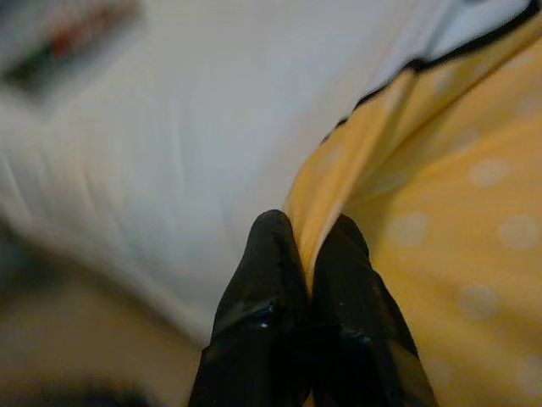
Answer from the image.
(1) How far away from the viewer does the spot at <113, 243> sit (cm)? Roughly is fine. Just the number.
Solution: 33
(2) For this image, determine the depth of the spot at <293, 264>. Answer in cm. Roughly is fine. Just the number.
Solution: 7
(3) Quick one: depth of the spot at <142, 217> (cm)? Roughly is fine. Just the number.
Solution: 31
(4) For this image, determine the depth of the spot at <297, 32>. Answer in cm. Roughly is fine. Just the number.
Solution: 38
